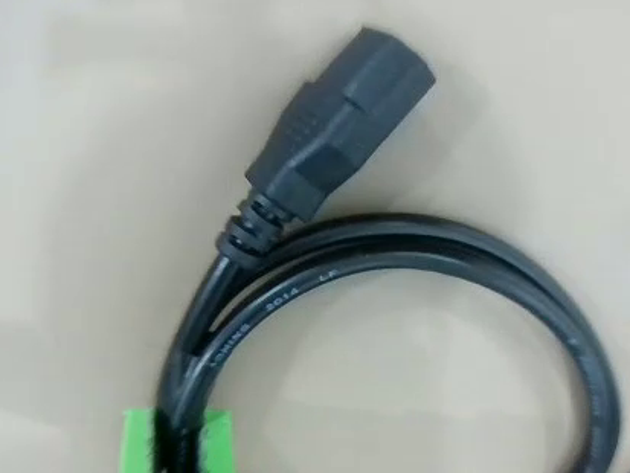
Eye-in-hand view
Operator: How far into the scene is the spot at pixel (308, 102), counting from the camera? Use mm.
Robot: 117 millimetres.
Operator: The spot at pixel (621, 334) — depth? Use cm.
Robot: Estimated at 13.5 centimetres.
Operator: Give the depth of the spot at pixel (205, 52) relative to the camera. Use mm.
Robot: 148 millimetres, roughly.
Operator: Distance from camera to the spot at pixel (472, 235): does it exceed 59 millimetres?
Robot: yes
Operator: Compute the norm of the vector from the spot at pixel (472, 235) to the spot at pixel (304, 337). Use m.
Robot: Straight line: 0.057 metres.
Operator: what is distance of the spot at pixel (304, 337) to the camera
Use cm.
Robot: Roughly 16.0 centimetres.
